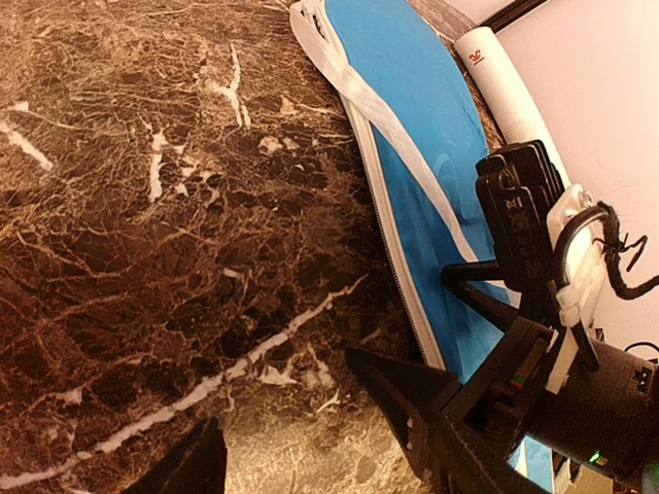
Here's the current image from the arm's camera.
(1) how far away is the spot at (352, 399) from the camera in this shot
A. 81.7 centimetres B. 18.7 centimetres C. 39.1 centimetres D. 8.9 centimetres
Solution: B
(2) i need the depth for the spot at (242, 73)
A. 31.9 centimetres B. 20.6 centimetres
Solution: B
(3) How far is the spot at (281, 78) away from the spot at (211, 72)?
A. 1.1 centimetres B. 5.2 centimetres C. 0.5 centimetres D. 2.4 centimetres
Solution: B
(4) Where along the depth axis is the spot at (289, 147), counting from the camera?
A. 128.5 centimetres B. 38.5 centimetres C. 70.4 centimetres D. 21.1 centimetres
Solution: D
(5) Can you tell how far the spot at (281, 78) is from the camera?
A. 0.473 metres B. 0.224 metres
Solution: B
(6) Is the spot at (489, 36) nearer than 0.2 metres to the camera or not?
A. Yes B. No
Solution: B
